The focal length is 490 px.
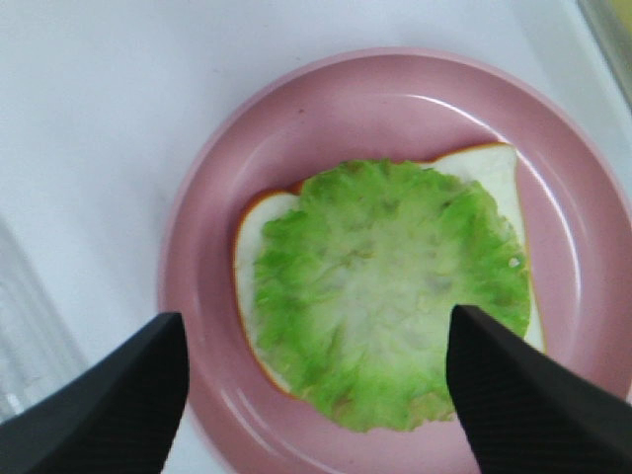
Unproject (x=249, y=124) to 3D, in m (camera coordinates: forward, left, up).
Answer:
(0.206, 0.027, 0.038)

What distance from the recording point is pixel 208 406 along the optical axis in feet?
0.671

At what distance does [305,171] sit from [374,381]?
0.318 feet

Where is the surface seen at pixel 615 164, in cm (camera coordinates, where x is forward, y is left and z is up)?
(25.3, -15.5, 2.6)

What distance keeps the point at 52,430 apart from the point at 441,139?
7.82 inches

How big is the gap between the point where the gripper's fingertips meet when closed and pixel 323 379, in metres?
0.089

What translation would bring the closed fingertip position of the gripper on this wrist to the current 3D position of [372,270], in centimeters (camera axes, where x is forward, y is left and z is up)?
(8.4, -2.5, 0.9)

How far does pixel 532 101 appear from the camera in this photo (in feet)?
0.695

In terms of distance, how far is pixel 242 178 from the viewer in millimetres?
219

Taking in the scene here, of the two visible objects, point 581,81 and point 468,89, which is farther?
point 581,81

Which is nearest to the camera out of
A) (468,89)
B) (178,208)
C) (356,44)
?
(178,208)

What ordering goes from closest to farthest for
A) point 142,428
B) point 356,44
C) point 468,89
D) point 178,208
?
point 142,428 → point 178,208 → point 468,89 → point 356,44

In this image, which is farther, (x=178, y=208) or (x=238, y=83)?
(x=238, y=83)

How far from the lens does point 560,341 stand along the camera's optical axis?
23.5 cm

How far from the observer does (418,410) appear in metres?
0.207

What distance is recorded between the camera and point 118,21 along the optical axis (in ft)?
0.733

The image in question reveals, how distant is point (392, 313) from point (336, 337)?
0.026 m

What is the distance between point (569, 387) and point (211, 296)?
161 millimetres

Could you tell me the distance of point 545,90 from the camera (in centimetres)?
24.9

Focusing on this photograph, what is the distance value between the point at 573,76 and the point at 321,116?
13.4 centimetres

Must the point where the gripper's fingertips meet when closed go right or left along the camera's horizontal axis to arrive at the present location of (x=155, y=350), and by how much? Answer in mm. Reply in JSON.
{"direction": "left", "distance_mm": 31}

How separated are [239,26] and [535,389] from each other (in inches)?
7.99

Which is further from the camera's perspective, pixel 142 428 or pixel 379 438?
pixel 379 438

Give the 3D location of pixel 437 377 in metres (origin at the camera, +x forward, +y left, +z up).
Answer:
(0.207, -0.052, -0.069)

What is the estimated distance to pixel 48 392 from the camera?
0.711 ft

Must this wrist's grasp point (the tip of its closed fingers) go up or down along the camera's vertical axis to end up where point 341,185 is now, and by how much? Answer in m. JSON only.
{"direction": "up", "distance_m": 0.045}

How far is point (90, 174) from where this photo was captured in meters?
0.221
